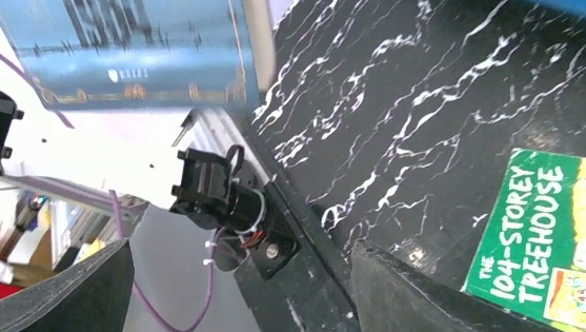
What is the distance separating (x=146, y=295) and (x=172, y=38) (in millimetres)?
652

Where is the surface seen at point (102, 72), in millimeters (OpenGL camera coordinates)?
(-103, 51, -240)

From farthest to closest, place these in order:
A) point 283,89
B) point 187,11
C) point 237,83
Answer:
point 283,89 → point 237,83 → point 187,11

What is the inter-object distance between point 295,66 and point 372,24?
0.139 m

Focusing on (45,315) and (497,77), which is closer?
(45,315)

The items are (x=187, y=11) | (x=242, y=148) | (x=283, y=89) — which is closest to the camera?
(x=187, y=11)

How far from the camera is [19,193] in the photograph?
4.417 feet

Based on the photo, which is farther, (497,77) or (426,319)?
(497,77)

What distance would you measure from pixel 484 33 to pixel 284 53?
324mm

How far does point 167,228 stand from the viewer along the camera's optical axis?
2.640 feet

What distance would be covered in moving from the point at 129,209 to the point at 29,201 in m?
0.641

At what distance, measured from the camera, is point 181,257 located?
2.427ft

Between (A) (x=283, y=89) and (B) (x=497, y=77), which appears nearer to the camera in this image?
(B) (x=497, y=77)

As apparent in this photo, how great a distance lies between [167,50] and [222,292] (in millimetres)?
479

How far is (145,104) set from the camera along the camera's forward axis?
25.1 cm

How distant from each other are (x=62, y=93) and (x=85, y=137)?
265mm

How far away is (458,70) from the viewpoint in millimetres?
516

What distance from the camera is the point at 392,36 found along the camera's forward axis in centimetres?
60.1

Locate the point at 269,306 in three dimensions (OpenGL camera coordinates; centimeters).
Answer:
(-3.0, -17.7, -56.9)

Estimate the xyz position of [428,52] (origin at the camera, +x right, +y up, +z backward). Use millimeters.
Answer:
(155, 130, -552)

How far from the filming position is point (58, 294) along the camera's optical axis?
0.089 meters

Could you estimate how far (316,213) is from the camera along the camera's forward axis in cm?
57.7

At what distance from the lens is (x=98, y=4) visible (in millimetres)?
215
